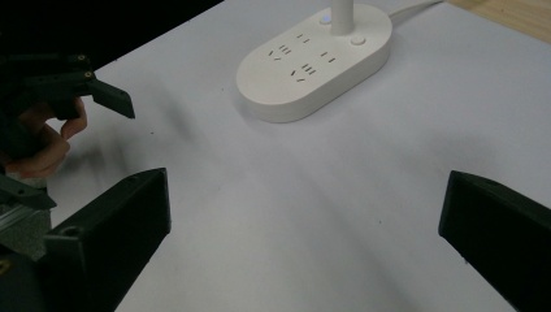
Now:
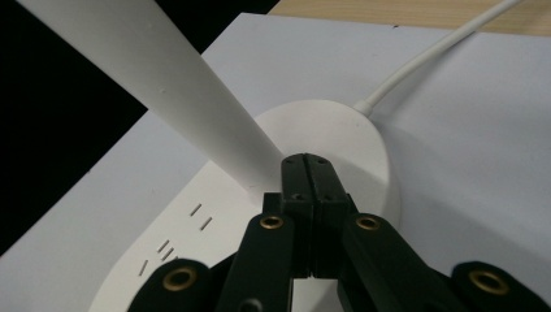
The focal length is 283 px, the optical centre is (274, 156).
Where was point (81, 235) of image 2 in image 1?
[191, 53]
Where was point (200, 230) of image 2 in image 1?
[302, 43]
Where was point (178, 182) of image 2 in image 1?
[268, 36]
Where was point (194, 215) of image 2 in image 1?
[298, 38]
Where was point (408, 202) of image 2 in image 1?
[392, 56]
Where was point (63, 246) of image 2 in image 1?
[176, 57]
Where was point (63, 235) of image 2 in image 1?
[173, 52]
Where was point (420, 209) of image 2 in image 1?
[395, 59]
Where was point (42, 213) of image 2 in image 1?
[133, 44]
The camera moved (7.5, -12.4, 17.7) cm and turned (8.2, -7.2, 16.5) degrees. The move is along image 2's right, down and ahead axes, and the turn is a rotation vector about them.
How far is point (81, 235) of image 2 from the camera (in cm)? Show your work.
In image 1: (191, 53)
Lens distortion: small
With the camera's turn undone = (191, 53) rotated by (-8.2, 7.2, -16.5) degrees = (212, 120)
Shift in x = 212 − 81 = 131 px
Pixels from centre = 212 − 274 = -62 px
Depth = (focal length × move right − pixels from centre × move ahead) / shift = (283 × 7.5 − (-62) × 17.7) / 131 = (2122.5 − (-1097.4)) / 131 = 3219.9 / 131 = 24.6 cm
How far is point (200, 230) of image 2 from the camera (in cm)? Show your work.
In image 1: (302, 43)
Lens distortion: small
With the camera's turn undone = (302, 43) rotated by (-8.2, 7.2, -16.5) degrees = (309, 78)
Shift in y = 78 − 230 = -152 px
Pixels from centre = 78 − 156 = -78 px
Depth = (focal length × move down − pixels from centre × move ahead) / shift = (283 × (-12.4) − (-78) × 17.7) / (-152) = (-3509.2 − (-1380.6)) / (-152) = -2128.6 / (-152) = 14.0 cm
